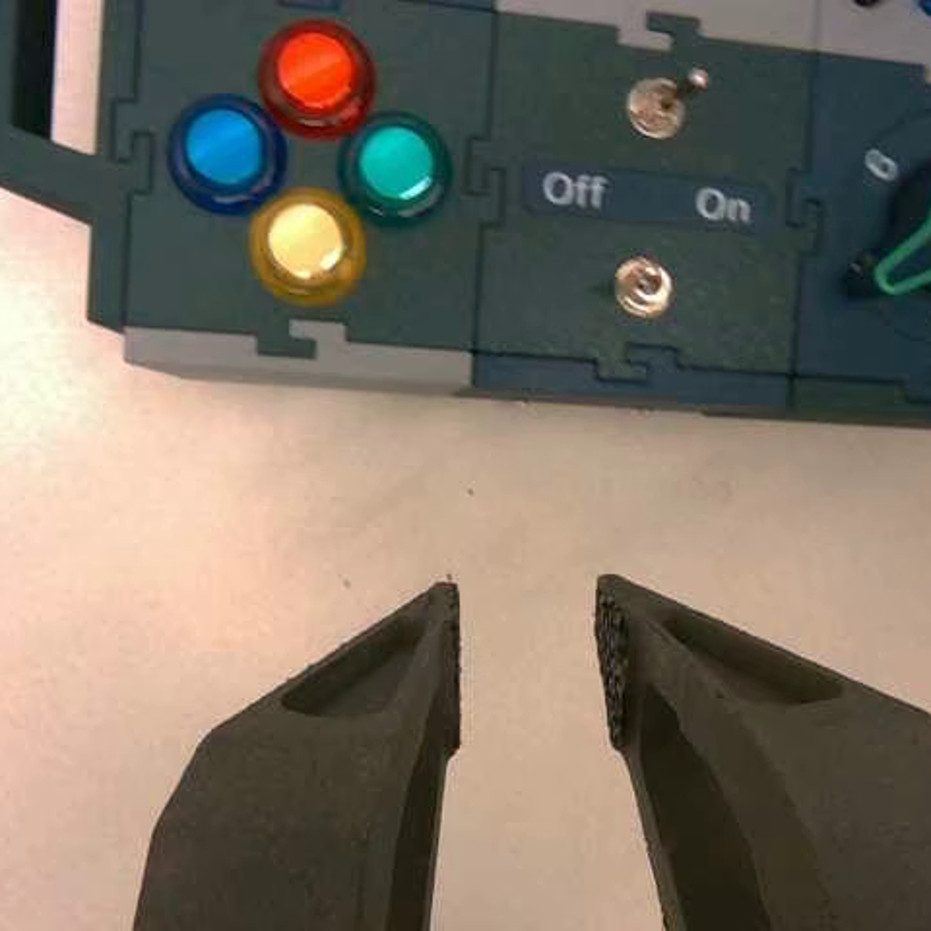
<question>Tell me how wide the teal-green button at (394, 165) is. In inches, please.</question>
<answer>1.2 in</answer>
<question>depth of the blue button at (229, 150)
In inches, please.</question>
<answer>9.0 in</answer>
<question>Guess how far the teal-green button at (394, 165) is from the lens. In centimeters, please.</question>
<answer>23.4 cm</answer>
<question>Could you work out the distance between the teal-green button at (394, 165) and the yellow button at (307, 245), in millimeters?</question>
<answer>33 mm</answer>
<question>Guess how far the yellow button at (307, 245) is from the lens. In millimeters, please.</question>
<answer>234 mm</answer>
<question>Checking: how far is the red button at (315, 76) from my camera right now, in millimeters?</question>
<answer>231 mm</answer>
